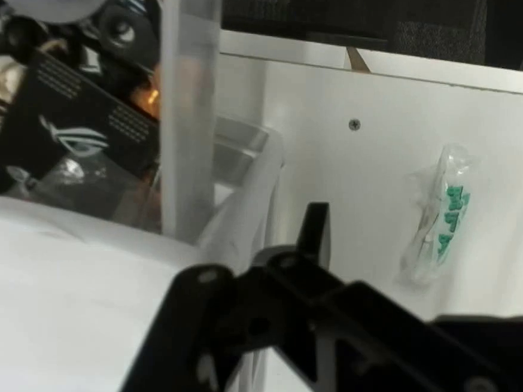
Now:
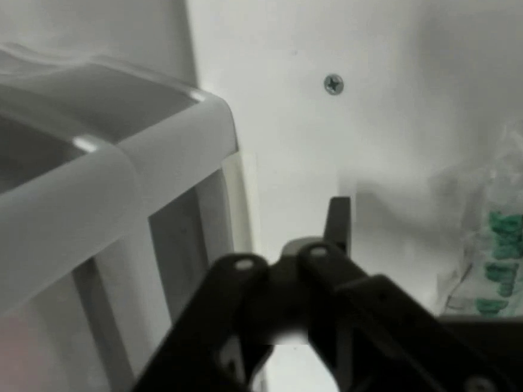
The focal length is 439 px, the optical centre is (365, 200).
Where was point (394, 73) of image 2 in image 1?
[390, 119]
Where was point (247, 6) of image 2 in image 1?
[307, 80]
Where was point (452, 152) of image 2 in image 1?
[418, 161]
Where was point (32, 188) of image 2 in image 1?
[254, 172]
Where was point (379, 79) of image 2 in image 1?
[382, 122]
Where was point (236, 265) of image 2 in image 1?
on the gripper
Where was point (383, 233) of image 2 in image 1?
[375, 212]
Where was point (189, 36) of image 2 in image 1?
[263, 94]
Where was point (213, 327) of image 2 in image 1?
on the gripper
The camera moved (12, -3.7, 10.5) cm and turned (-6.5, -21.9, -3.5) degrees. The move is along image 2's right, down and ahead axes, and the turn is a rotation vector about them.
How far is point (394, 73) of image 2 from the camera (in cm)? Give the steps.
Same point in image 1: (390, 119)
Lens distortion: small
Without the rotation = (390, 119) rotated by (6.5, 21.9, 3.5) degrees = (583, 61)
Parallax in x = 583 - 394 = 189 px
Pixels from centre = 583 - 365 = 218 px
Depth = (focal length · move right - pixels from centre · move ahead) / parallax = (439 · 12 - 218 · 10.5) / 189 = (5268 - 2289) / 189 = 2979 / 189 = 15.8 cm
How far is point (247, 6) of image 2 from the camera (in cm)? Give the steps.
Same point in image 1: (307, 80)
Lens distortion: small
Without the rotation = (307, 80) rotated by (6.5, 21.9, 3.5) degrees = (488, 22)
Parallax in x = 488 - 247 = 241 px
Pixels from centre = 488 - 365 = 123 px
Depth = (focal length · move right - pixels from centre · move ahead) / parallax = (439 · 12 - 123 · 10.5) / 241 = (5268 - 1291.5) / 241 = 3976.5 / 241 = 16.5 cm
